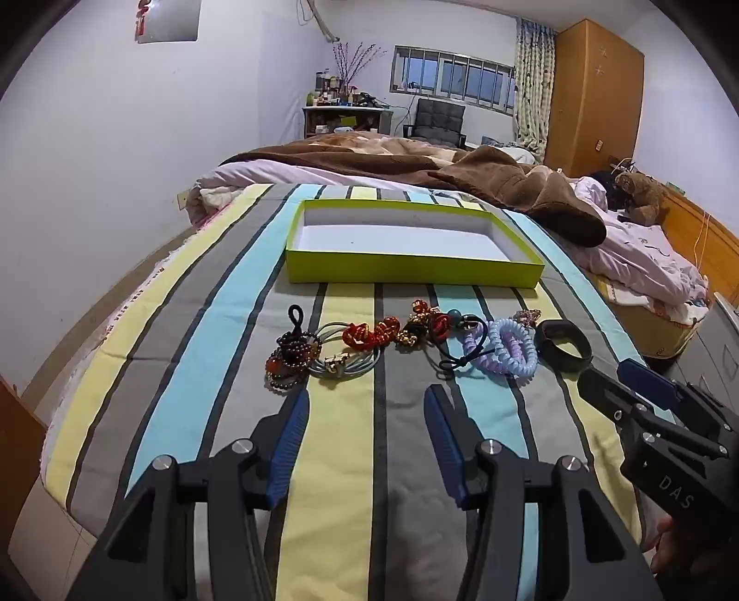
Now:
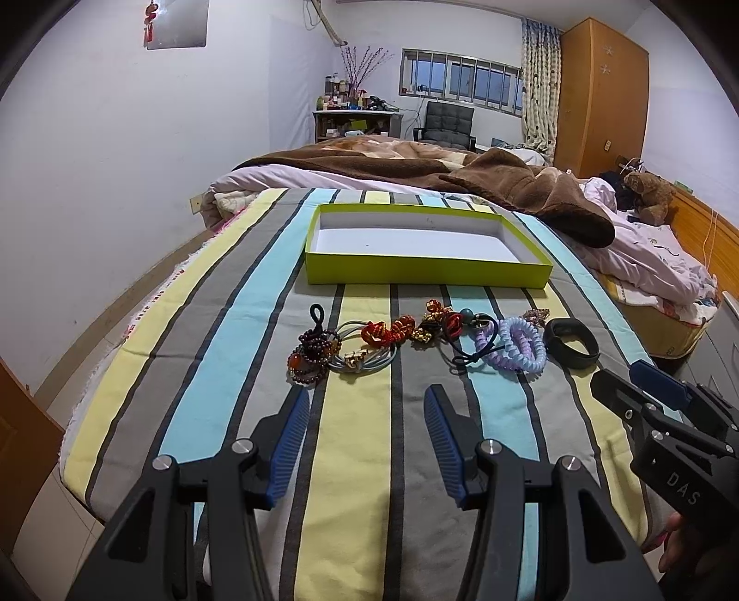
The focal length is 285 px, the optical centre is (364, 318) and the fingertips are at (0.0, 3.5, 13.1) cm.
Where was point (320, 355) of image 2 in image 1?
[299, 359]
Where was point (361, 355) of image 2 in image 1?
[342, 359]
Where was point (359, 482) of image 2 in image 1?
[339, 494]
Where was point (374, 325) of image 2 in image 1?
[356, 327]
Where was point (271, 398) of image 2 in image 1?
[250, 404]
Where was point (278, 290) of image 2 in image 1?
[258, 289]
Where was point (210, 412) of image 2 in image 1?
[186, 419]
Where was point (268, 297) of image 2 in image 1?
[247, 297]
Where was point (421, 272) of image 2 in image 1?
[408, 270]
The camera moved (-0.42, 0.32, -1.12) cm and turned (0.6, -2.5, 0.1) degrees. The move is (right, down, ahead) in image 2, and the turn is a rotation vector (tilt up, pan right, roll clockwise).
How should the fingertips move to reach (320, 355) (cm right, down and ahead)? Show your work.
Match in image 1: (299, 359)
Lens distortion: small
Without the rotation = (299, 359) rotated by (-0.6, 2.5, -0.1) degrees = (312, 362)
Disparity in x = 312 - 320 = -8 px, too small to triangulate
Estimated depth ~ 19.4 cm
Right of the camera = (x - centre x) * depth / focal length = (320 - 364) * 19.4 / 285 = -3.0 cm
Down from the camera = (y - centre y) * depth / focal length = (355 - 318) * 19.4 / 285 = 2.5 cm
From the fingertips = (right, down, depth) - fingertips = (-3.0, 2.5, 19.4) - (0.0, 3.5, 13.1) = (-3.0, -1.0, 6.3) cm
Between the fingers? no
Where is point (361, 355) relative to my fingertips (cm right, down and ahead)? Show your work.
Match in image 1: (342, 359)
Lens distortion: small
Without the rotation = (342, 359) rotated by (-0.6, 2.5, -0.1) degrees = (355, 362)
Disparity in y = 362 - 355 = 7 px, too small to triangulate
Estimated depth ~ 19.4 cm
Right of the camera = (x - centre x) * depth / focal length = (361 - 364) * 19.4 / 285 = -0.2 cm
Down from the camera = (y - centre y) * depth / focal length = (355 - 318) * 19.4 / 285 = 2.5 cm
From the fingertips = (right, down, depth) - fingertips = (-0.2, 2.5, 19.4) - (0.0, 3.5, 13.1) = (-0.2, -1.0, 6.3) cm
Between the fingers? no
